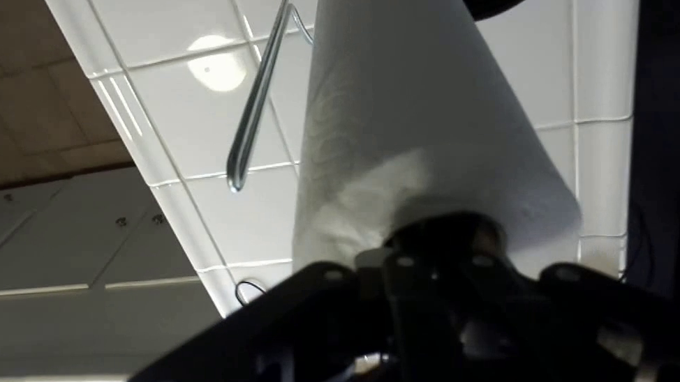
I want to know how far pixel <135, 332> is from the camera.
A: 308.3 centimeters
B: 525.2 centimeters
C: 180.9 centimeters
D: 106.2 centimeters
D
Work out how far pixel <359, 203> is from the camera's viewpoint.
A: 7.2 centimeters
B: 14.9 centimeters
B
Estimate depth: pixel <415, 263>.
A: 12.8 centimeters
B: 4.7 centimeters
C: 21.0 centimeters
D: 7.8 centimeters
A
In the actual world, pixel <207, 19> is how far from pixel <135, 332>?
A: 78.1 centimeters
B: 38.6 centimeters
A
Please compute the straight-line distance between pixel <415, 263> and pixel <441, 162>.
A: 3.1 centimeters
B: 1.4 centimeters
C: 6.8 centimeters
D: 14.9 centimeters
A
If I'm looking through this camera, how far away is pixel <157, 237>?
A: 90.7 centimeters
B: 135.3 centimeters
B
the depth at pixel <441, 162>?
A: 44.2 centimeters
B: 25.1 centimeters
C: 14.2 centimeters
C
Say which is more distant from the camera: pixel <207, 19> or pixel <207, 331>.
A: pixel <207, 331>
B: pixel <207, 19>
B
